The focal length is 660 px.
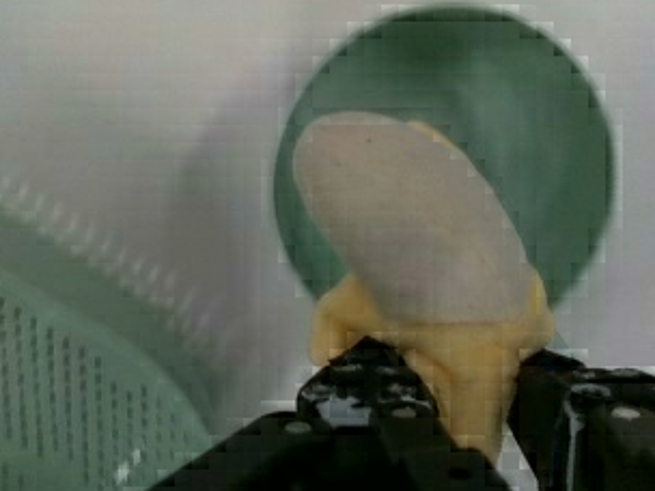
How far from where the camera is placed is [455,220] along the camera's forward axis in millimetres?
157

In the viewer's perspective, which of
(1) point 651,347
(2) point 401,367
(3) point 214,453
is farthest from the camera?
(1) point 651,347

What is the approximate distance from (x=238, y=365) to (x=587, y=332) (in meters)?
0.153

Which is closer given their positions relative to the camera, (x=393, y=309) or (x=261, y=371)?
(x=393, y=309)

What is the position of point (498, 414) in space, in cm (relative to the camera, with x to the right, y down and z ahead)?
(3.9, 3.8, 15.2)

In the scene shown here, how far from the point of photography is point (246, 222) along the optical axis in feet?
0.993

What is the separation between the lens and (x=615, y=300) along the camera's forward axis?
293mm

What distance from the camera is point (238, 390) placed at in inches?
11.63

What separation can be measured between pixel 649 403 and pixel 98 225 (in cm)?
24.8

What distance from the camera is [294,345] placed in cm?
29.6

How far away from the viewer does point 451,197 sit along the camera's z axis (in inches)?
6.25

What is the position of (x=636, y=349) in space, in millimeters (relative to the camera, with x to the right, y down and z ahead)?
(133, 45, 291)

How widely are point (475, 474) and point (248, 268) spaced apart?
222 millimetres

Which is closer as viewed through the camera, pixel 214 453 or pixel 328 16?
pixel 214 453

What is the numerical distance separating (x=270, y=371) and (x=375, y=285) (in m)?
0.148

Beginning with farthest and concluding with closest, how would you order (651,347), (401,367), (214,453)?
(651,347) > (401,367) > (214,453)

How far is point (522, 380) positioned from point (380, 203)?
5.3cm

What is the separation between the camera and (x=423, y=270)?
156 millimetres

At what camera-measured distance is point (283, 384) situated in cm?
29.4

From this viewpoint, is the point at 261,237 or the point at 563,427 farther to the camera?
the point at 261,237

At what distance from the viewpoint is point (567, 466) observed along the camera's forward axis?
130 mm

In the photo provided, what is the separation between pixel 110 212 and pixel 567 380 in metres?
0.230

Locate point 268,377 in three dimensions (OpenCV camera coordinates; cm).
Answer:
(-2.6, 5.9, 29.5)
